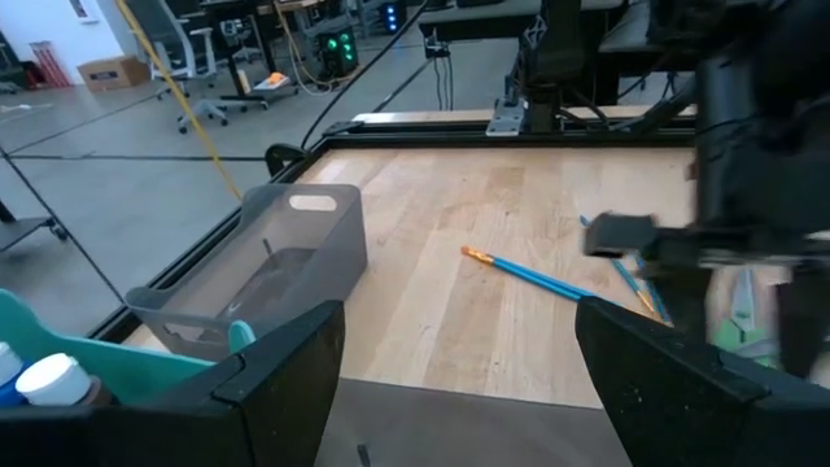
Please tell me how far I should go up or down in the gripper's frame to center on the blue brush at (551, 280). 11.3 centimeters down.
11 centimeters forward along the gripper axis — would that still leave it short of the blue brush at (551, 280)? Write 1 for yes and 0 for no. 1
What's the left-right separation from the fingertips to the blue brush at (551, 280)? 11.1 centimeters right.
